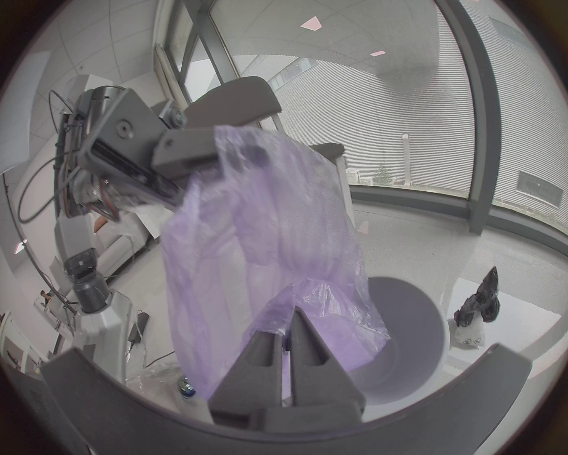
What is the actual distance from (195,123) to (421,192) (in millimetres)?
1039

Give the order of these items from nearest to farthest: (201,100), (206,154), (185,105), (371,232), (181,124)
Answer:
(206,154)
(181,124)
(201,100)
(371,232)
(185,105)

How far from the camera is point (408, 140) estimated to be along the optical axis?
510 mm

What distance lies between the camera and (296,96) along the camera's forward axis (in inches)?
30.04

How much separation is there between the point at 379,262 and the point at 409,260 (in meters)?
0.113

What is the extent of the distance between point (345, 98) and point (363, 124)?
0.519 ft

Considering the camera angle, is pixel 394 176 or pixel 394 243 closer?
pixel 394 243

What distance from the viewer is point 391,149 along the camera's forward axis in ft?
1.946

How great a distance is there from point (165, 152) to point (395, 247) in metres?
0.672

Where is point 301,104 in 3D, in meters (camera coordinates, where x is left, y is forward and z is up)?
(-0.115, 0.777, 0.746)

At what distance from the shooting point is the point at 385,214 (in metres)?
0.656

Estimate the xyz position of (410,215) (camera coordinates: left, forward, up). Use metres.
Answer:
(-0.589, 0.583, 0.057)

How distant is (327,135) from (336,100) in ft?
0.683

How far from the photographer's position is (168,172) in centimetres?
7.9

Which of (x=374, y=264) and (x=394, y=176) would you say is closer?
(x=374, y=264)

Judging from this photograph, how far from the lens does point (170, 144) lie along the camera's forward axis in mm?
73

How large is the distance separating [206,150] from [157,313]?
118.4 centimetres

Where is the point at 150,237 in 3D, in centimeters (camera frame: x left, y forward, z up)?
(219.4, 206.6, -16.9)

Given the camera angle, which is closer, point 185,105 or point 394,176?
point 394,176

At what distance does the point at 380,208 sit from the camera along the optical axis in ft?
2.309

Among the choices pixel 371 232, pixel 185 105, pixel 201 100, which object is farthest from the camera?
pixel 185 105

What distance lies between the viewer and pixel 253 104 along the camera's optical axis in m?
0.492

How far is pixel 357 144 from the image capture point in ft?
2.329
